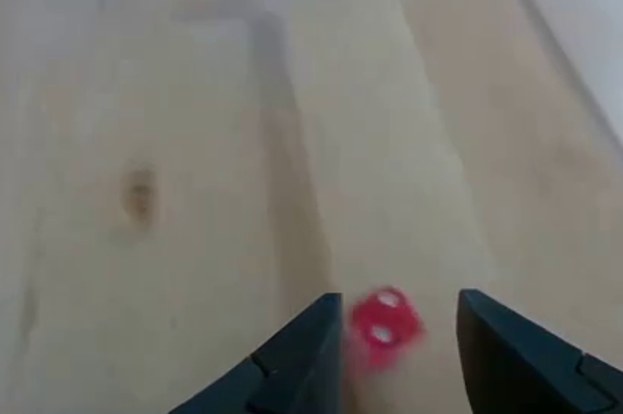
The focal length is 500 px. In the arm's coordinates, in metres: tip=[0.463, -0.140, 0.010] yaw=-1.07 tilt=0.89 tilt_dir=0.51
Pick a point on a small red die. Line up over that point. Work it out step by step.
Small red die: pixel (384, 327)
Spot straight below the gripper: (406, 338)
Offset right in the picture ≈ -0.006 m
Offset up in the picture ≈ 0.002 m
Picture right, in the arm's axes = (cos(yaw), sin(yaw)) = (cos(-1.07), sin(-1.07)) = (0.480, -0.877)
Picture up, in the arm's axes = (-sin(yaw), cos(yaw)) = (0.877, 0.480)
Move = offset right × picture right + offset up × picture up = -0.006 × (0.480, -0.877) + 0.002 × (0.877, 0.480) = (-0.001, 0.006) m
New position = tip + move = (0.463, -0.140) + (-0.001, 0.006) = (0.462, -0.134) m
Length of the move = √((-0.001)² + 0.006²) = 0.006 m
Lined up before the move (within 0.02 m)? 0.006 < 0.02, so yes
